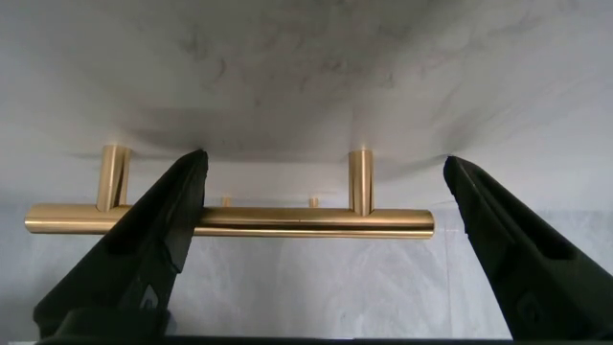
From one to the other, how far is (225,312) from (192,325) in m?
0.052

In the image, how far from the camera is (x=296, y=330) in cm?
48.5

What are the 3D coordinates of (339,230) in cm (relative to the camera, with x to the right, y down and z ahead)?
(1.4, 2.5, 12.9)

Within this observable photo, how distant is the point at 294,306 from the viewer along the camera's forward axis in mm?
493

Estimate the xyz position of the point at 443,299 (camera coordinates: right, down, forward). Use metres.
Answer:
(0.228, 0.212, 0.514)

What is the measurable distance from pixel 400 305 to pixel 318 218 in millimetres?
450

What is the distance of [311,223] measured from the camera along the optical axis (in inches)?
5.10

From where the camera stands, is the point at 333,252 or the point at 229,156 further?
the point at 333,252

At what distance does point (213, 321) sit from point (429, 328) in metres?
0.342

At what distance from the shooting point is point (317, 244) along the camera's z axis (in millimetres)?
513

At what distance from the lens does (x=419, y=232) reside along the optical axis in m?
0.129

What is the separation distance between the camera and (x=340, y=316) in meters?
0.495

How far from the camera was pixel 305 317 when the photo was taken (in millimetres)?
491

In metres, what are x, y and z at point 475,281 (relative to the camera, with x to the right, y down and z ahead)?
(0.288, 0.187, 0.527)

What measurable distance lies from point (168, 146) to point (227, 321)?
17.01 inches

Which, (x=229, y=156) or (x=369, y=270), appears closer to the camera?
(x=229, y=156)

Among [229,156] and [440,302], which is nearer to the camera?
[229,156]

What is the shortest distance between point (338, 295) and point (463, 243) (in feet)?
0.768

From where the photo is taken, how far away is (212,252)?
501mm

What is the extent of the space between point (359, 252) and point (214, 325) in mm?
255

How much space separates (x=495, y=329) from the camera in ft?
1.673
